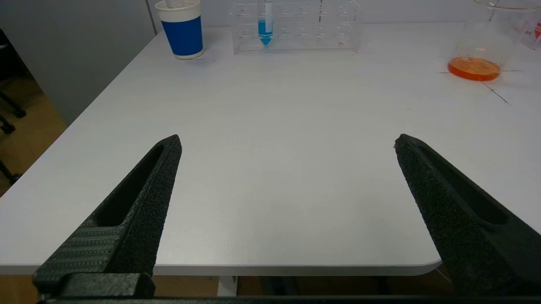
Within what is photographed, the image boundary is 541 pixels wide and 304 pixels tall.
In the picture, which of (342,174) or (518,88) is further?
(518,88)

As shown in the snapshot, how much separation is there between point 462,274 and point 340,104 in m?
0.321

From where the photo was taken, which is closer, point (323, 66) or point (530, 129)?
point (530, 129)

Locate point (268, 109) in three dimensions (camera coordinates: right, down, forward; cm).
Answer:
(0.1, -5.5, 37.5)

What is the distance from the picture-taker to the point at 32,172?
0.304 meters

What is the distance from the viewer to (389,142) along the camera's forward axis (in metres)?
0.314

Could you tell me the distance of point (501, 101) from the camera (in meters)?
0.369

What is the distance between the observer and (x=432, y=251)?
0.704 ft

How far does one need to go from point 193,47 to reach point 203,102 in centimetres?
17.5

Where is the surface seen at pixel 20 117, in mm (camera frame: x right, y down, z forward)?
(-1676, -220, 1827)

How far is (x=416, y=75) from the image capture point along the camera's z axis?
43.7 centimetres

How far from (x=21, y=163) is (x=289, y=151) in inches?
72.23

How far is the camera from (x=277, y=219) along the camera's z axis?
243 mm

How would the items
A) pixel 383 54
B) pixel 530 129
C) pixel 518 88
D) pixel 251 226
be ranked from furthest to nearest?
pixel 383 54 → pixel 518 88 → pixel 530 129 → pixel 251 226

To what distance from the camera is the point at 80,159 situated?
0.316m

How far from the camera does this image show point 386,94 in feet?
1.294

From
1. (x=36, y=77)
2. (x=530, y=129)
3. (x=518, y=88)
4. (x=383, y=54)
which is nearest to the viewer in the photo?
(x=530, y=129)

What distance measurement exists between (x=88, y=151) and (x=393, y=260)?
1.127 feet

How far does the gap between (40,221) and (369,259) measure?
29.6 centimetres

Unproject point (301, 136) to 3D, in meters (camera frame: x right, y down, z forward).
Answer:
(0.040, -0.016, 0.329)

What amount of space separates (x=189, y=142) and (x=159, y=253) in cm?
14.2

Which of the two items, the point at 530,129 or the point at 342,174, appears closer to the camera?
the point at 342,174

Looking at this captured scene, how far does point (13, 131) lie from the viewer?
1.721 metres
